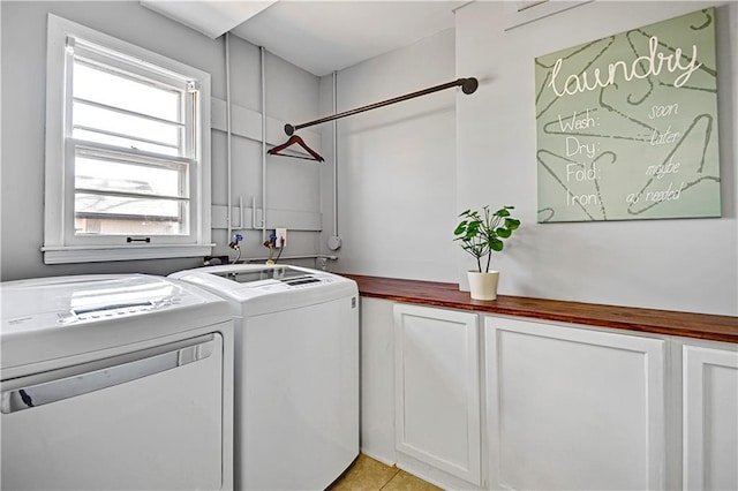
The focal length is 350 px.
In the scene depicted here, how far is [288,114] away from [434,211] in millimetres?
1345

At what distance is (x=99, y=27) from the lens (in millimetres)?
1656

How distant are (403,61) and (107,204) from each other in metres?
2.05

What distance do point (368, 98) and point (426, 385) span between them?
6.80 ft

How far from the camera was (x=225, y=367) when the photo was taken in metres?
1.24

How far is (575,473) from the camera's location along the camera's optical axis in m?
1.36

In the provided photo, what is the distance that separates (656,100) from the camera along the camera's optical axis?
4.73 ft

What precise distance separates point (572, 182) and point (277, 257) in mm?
1898

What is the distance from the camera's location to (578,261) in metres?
1.65

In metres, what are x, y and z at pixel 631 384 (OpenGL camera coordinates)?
(0.95, -0.50, -1.25)

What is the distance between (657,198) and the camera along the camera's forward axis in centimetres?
145

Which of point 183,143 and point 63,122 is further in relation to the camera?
point 183,143

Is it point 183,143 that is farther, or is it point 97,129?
point 183,143

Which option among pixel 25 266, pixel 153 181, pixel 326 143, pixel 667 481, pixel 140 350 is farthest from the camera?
pixel 326 143

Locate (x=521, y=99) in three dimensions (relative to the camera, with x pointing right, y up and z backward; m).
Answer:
(0.79, 0.76, -1.80)

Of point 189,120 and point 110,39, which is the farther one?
point 189,120

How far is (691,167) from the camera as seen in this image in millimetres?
1378

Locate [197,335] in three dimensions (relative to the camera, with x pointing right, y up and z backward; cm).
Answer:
(-58, -30, -116)

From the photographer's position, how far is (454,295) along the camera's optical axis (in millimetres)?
1826

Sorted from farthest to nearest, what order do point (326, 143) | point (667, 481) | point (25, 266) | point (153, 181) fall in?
point (326, 143)
point (153, 181)
point (25, 266)
point (667, 481)

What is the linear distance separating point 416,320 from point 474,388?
1.32 ft

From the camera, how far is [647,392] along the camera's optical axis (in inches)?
48.0

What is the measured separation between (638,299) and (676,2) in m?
1.24
